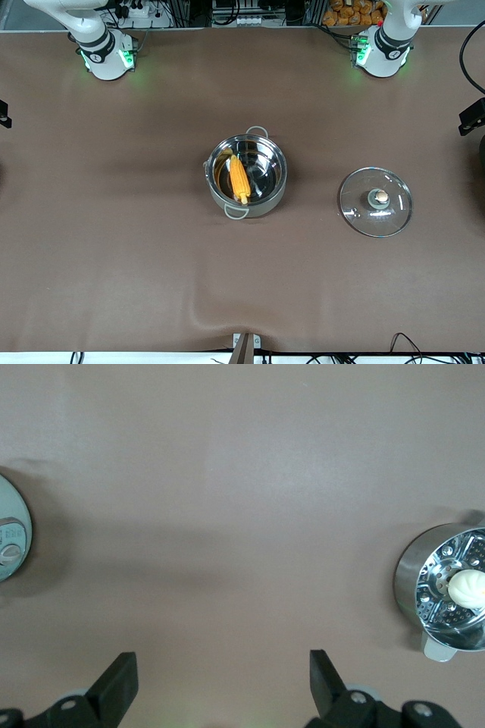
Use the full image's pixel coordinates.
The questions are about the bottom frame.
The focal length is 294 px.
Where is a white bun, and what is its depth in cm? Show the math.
Location: (466, 588)
Edges: (465, 570), (465, 607)
Apparent span = 607 - 570 = 37 px
True span ≈ 7.6 cm
Distance = focal length * true span / apparent span = 294 * 7.6 / 37 = 60.4 cm
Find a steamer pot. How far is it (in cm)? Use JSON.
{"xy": [409, 584], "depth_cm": 55.2}
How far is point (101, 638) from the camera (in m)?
0.63
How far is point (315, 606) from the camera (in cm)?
61.9
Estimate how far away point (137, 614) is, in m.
0.62
